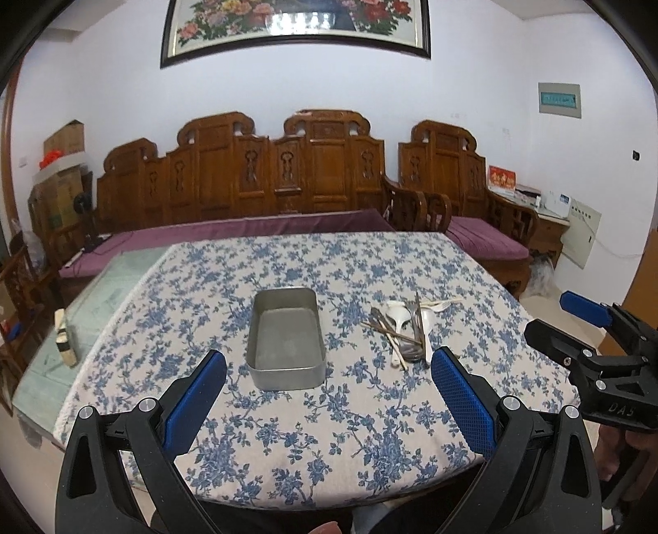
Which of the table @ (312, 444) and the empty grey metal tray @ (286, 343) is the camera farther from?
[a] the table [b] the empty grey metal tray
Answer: b
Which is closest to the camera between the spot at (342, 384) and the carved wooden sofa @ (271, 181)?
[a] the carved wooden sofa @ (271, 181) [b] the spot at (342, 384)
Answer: b
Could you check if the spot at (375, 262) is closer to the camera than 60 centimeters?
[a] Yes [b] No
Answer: b
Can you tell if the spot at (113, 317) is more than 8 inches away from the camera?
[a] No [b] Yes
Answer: b
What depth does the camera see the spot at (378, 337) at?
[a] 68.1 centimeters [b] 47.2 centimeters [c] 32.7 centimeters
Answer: b
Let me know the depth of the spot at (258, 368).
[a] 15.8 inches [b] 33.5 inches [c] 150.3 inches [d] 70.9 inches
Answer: a
